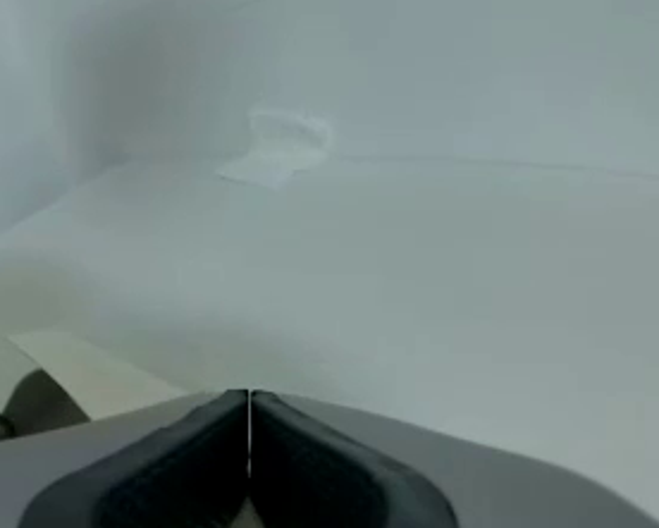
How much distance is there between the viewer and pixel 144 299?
261 mm

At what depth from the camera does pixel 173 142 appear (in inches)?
19.07

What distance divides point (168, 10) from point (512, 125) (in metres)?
0.423

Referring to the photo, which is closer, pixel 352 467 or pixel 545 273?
pixel 352 467

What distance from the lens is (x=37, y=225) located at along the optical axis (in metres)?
0.376

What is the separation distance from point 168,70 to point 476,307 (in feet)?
1.502

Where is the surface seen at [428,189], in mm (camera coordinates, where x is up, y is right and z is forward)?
(68, 94, 335)

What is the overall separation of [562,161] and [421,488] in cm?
36.8

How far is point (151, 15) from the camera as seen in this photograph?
363 millimetres

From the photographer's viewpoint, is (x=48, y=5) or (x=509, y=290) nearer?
(x=509, y=290)

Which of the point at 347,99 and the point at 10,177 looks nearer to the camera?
the point at 347,99

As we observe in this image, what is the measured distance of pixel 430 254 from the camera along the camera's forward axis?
27.0cm

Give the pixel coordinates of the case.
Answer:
(65,378)

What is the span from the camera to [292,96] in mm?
383

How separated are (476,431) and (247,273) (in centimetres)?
18.7

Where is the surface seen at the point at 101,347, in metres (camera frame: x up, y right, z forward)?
(-0.065, -0.160, 0.226)

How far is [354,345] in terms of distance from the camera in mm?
215

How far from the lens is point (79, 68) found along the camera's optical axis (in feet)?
1.487
